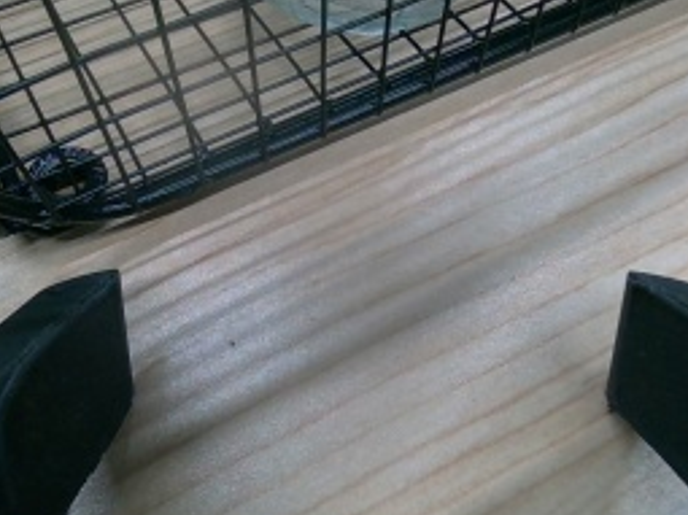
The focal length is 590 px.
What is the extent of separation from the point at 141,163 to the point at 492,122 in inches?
2.99

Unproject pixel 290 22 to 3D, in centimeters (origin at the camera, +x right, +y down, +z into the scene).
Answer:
(-1.3, -5.6, 13.9)

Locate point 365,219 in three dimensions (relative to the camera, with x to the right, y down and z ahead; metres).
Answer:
(0.004, -0.007, 0.118)

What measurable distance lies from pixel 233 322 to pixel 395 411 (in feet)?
0.11

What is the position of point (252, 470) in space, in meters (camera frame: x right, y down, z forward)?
(-0.015, 0.035, 0.093)

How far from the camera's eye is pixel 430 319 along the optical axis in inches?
4.25

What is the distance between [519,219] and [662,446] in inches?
1.99

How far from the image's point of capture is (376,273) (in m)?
0.11

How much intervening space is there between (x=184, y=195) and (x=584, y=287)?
0.257ft

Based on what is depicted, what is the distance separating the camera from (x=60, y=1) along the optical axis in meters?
0.14

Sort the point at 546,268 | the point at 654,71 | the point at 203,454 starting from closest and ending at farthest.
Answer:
the point at 203,454 → the point at 546,268 → the point at 654,71

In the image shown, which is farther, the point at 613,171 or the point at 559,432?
the point at 613,171

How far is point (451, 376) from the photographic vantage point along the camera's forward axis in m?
0.10

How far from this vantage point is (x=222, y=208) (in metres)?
0.12

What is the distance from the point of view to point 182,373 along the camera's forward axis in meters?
0.10

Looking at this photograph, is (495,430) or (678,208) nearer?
(495,430)

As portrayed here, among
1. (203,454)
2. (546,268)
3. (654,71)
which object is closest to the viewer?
(203,454)

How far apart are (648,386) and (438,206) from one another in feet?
0.17

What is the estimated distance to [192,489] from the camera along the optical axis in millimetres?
91

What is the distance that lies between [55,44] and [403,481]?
0.12m

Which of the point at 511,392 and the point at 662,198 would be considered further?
the point at 662,198

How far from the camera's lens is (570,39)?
0.473 ft

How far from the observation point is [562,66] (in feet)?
0.46
